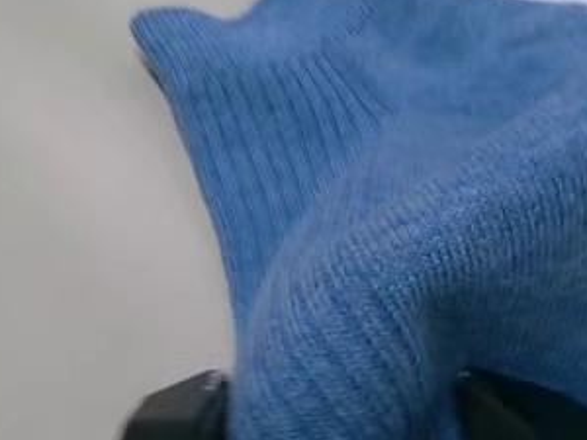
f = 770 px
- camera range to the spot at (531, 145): 0.086 metres
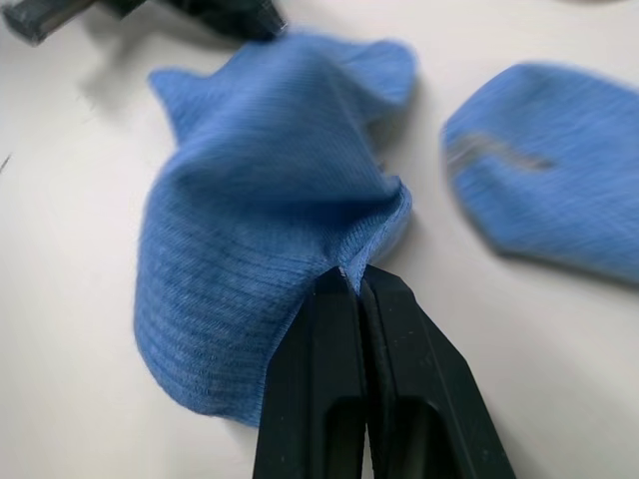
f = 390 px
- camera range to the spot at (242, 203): 0.085 metres
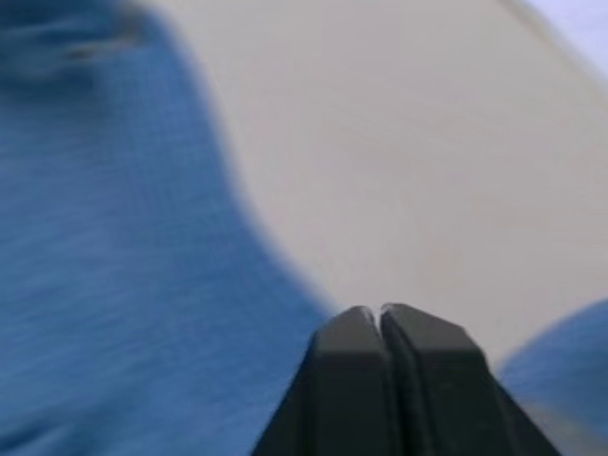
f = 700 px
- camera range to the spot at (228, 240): 0.178 metres
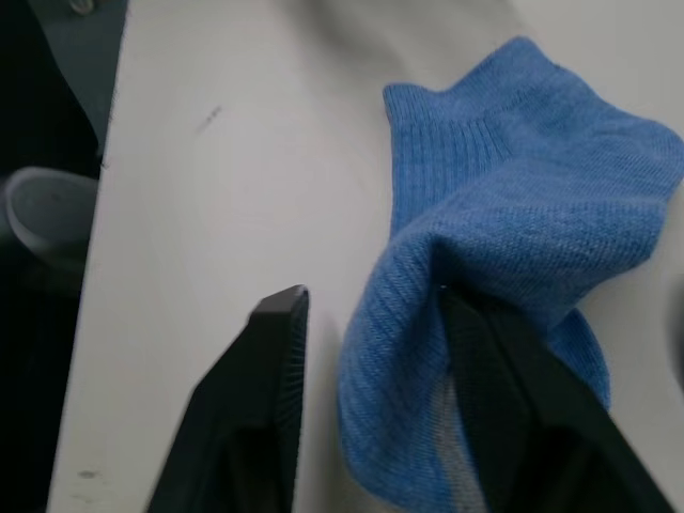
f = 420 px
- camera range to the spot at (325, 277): 0.131 metres
